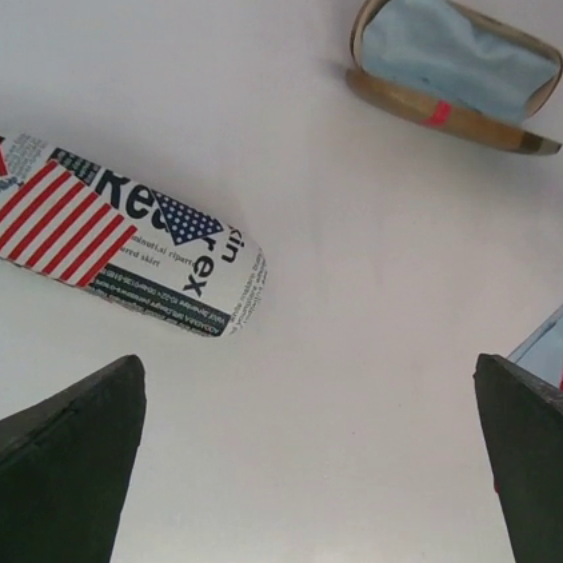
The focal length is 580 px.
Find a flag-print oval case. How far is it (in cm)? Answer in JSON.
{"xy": [52, 212], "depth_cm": 27.0}
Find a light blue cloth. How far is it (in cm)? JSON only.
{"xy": [424, 50], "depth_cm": 38.4}
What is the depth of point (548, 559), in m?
0.103
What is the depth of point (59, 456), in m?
0.098
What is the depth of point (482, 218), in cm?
41.8
